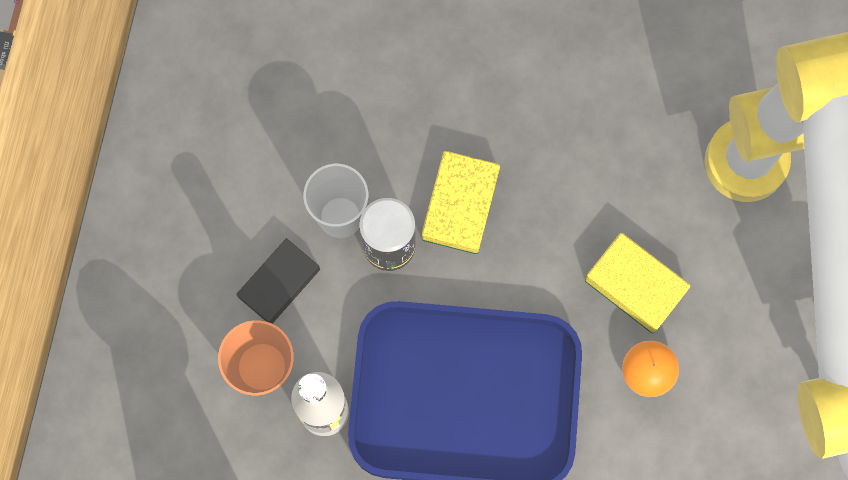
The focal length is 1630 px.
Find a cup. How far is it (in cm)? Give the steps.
Location: (255, 357)
Edges: (218, 358), (293, 358)
Span in the image = 293 - 218 = 75 px
Real span: about 9.0 cm
Distance from the camera = focal length * real span / span in the image = 1630 * 9.0 / 75 = 195.6 cm
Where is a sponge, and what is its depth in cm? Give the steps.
Location: (637, 283)
Edges: (602, 256), (671, 309)
Span in the image = sqrt((671 - 602)^2 + (309 - 256)^2) = 87 px
Real span: about 10.6 cm
Distance from the camera = focal length * real span / span in the image = 1630 * 10.6 / 87 = 198.6 cm
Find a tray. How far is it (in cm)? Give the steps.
Location: (464, 394)
Edges: (353, 386), (578, 405)
Span in the image = sqrt((578 - 353)^2 + (405 - 386)^2) = 226 px
Real span: about 27.4 cm
Distance from the camera = focal length * real span / span in the image = 1630 * 27.4 / 226 = 197.6 cm
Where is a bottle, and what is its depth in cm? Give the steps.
Location: (320, 403)
Edges: (297, 415), (342, 393)
Span in the image = sqrt((342 - 297)^2 + (415 - 393)^2) = 50 px
Real span: about 5.8 cm
Distance from the camera = focal length * real span / span in the image = 1630 * 5.8 / 50 = 189.1 cm
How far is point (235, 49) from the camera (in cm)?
210.2
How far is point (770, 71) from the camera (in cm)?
209.6
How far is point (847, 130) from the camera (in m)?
1.626
